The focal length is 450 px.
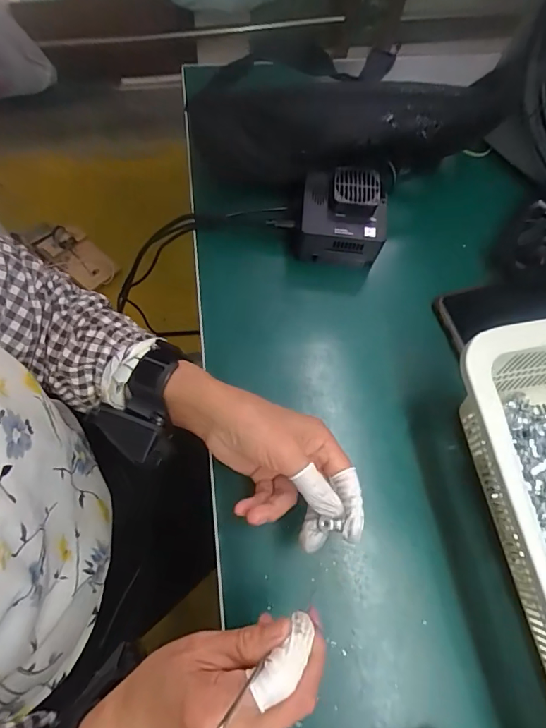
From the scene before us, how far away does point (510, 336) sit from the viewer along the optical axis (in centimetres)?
32.8

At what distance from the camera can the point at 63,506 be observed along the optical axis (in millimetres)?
385

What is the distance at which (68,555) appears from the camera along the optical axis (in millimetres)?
393

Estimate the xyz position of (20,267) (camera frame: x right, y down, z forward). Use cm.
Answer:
(-20.4, -7.8, 34.7)

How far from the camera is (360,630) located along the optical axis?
1.071 feet

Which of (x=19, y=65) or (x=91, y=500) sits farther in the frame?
(x=19, y=65)

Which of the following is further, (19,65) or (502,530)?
(19,65)

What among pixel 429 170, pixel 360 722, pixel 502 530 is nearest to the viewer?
pixel 360 722

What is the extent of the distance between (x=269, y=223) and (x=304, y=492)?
25.9cm

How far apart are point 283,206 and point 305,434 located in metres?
0.251

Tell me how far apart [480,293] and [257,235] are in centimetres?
21.7

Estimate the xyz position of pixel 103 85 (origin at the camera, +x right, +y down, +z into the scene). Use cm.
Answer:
(-56.3, -91.7, 144.2)

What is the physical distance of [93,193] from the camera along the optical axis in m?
1.558

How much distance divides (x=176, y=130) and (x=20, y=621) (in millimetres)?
1570

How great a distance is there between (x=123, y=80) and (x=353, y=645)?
1693 millimetres

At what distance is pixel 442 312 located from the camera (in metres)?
0.429

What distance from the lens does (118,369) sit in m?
0.338

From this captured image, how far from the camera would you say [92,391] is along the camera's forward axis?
0.367 meters

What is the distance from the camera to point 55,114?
141.1cm

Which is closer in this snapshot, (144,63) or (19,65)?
(19,65)

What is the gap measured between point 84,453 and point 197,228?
0.252 metres

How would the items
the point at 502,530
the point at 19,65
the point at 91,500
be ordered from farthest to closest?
the point at 19,65, the point at 91,500, the point at 502,530

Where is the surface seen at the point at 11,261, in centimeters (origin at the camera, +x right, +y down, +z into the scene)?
(-20.5, -8.0, 33.5)
